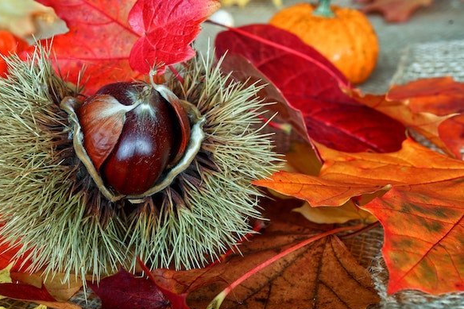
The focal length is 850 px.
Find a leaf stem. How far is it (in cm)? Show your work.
Pixel: (263, 265)
Endpoints: (207, 307), (353, 225)
Size in the image = √((353 − 207)² + (307 − 225)²) = 167 px
Physical size ≈ 4.3 cm
Depth = focal length × physical size / size in the image = 850 × 4.3 / 167 = 21.9 cm
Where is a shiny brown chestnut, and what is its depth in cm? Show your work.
Pixel: (133, 134)
Endpoints: (119, 83), (146, 190)
Size in the image = √((146 − 119)² + (190 − 83)²) = 110 px
Physical size ≈ 2.9 cm
Depth = focal length × physical size / size in the image = 850 × 2.9 / 110 = 22.4 cm
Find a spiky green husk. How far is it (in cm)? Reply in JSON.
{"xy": [75, 202], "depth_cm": 22.7}
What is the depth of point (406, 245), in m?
0.219
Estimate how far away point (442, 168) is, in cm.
25.3
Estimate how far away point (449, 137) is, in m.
0.293
